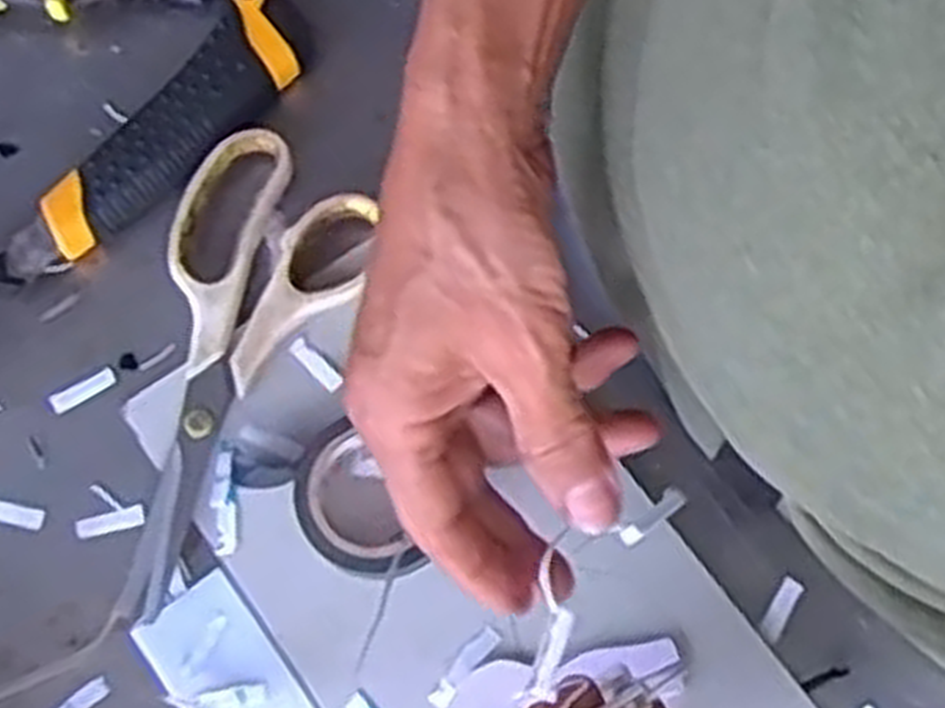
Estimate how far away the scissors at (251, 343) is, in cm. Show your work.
Opposite edges: (374, 198), (119, 604)
Actual size across the view ≈ 18.2 cm
Size in the image = √((374 - 119)² + (604 - 198)²) = 479 px
Focal length ≈ 1260 px
Depth = focal length × actual size / size in the image = 1260 × 18.2 / 479 = 47.9 cm
